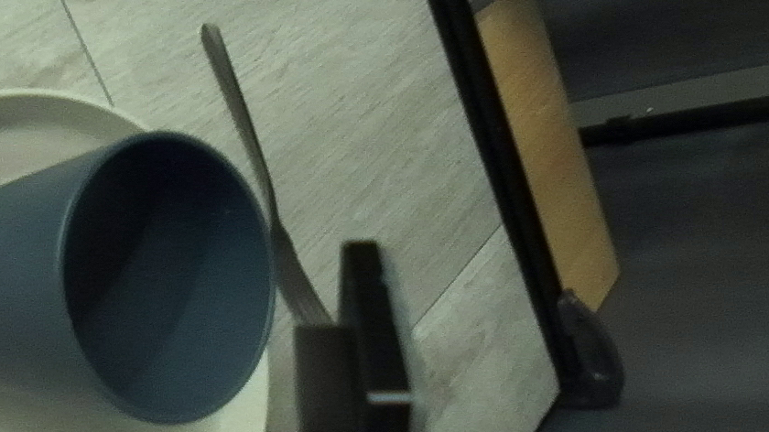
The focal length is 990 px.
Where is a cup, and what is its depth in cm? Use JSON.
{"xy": [59, 302], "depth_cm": 27.2}
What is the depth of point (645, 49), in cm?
98.5
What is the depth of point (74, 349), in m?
0.275
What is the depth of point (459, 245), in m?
0.697
